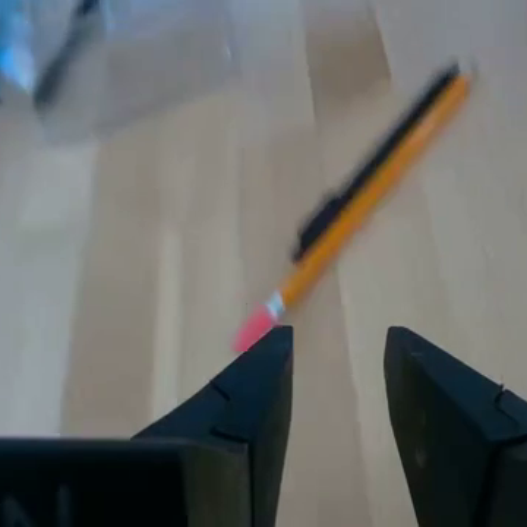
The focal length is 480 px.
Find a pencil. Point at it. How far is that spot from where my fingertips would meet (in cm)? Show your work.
Where the fingertips would meet: pixel (342, 350), depth ≈ 11.0 cm
Pencil: pixel (360, 215), depth ≈ 23.7 cm
Forward = object depth - fingertip depth = 23.7 - 11.0 = 12.7 cm
Right of the fingertips ≈ 2.1 cm
Down from the fingertips ≈ -4.5 cm
Total distance = sqrt(forward^2 + right^2 + down^2) = sqrt(12.7^2 + 2.1^2 + (-4.5)^2) = 13.6 cm
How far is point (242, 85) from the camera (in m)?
0.301
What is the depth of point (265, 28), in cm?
32.1
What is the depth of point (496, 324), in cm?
20.1
